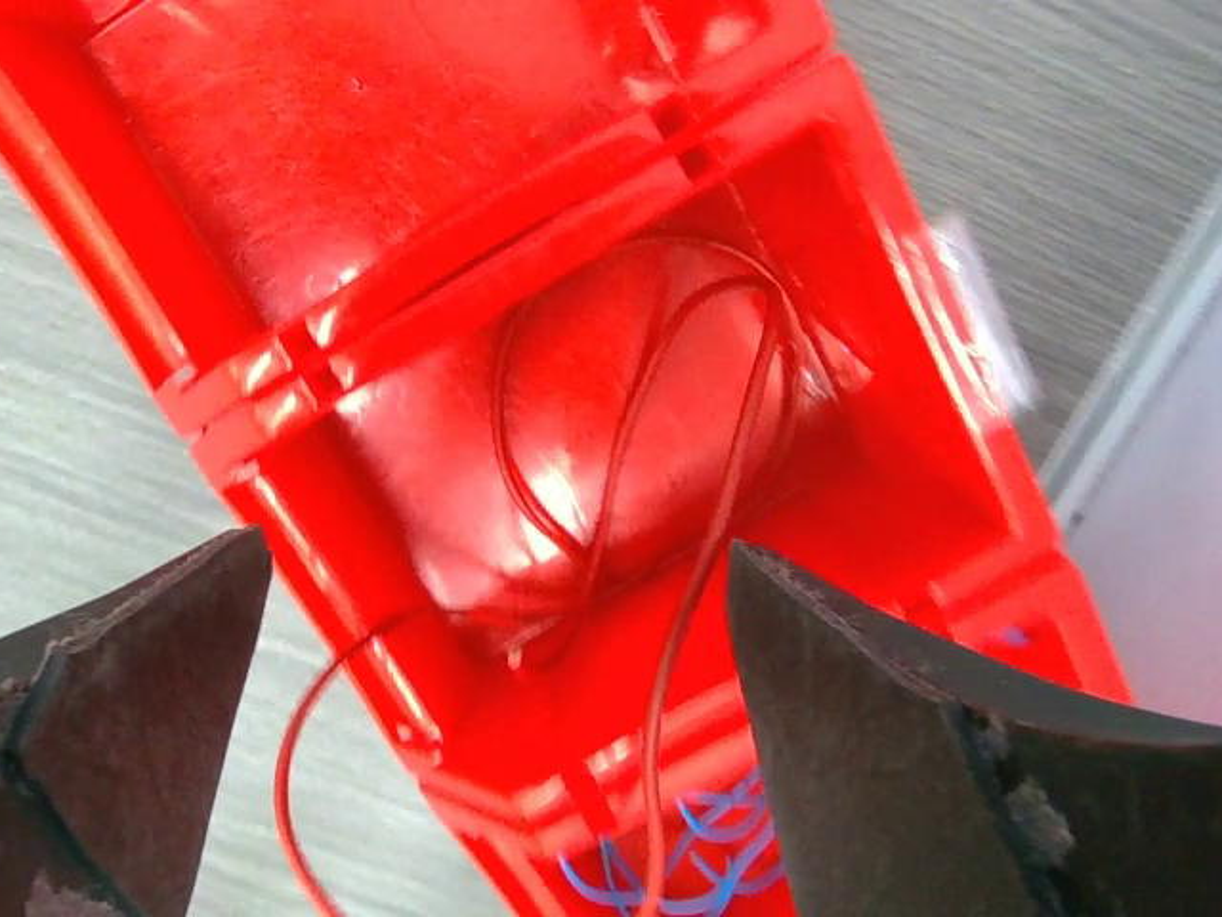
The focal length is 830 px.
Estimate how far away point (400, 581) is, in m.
0.254
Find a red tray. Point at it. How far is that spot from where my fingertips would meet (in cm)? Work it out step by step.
Where the fingertips would meet: at (491, 554), depth ≈ 14.9 cm
Red tray: at (388, 205), depth ≈ 24.2 cm
Forward = object depth - fingertip depth = 24.2 - 14.9 = 9.3 cm
Right of the fingertips ≈ -3.2 cm
Down from the fingertips ≈ -9.2 cm
Distance = √(forward² + right² + down²) = √(9.3² + (-3.2)² + (-9.2)²) = 13.5 cm
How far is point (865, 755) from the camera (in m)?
0.093
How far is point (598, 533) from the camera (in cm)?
26.2
